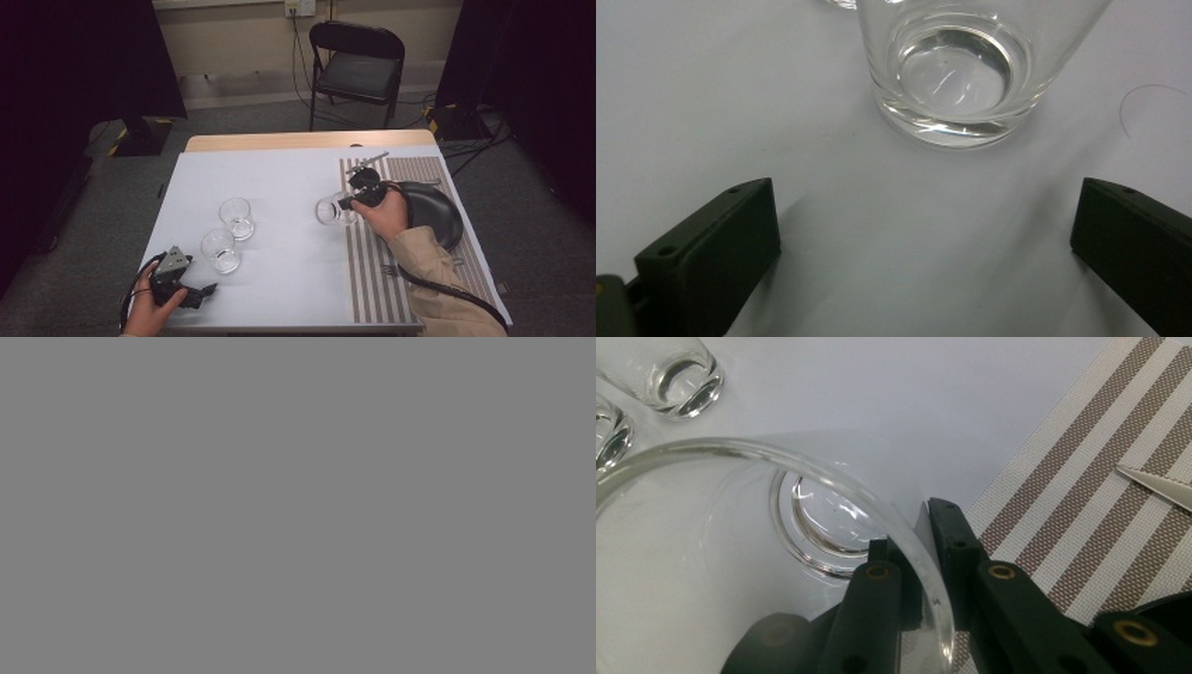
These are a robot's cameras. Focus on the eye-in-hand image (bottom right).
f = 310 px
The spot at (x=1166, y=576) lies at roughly 6.1 in from the camera.
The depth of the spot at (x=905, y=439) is 8.1 in.
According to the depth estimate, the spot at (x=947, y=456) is 7.7 in from the camera.
